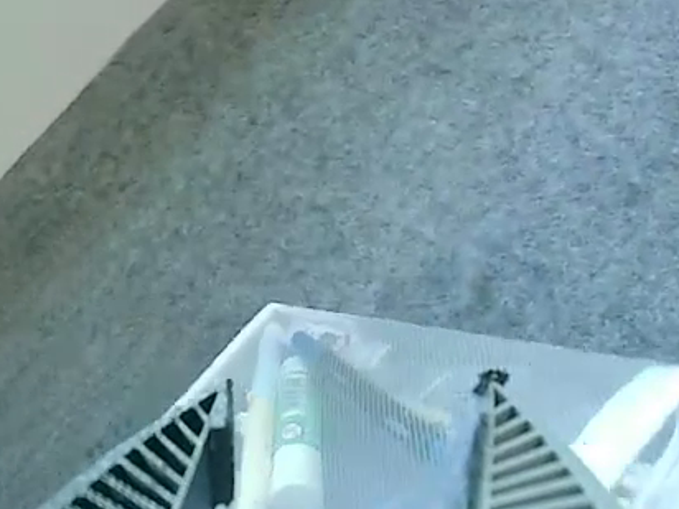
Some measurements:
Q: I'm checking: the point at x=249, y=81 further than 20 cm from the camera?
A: yep
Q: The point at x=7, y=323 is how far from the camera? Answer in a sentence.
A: I'd say 44.7 cm.
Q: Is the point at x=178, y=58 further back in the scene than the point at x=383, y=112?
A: yep
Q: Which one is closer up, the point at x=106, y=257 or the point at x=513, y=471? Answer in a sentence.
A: It looks like the point at x=513, y=471 is nearer.
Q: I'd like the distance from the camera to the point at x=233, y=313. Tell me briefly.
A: 40.8 cm or so.
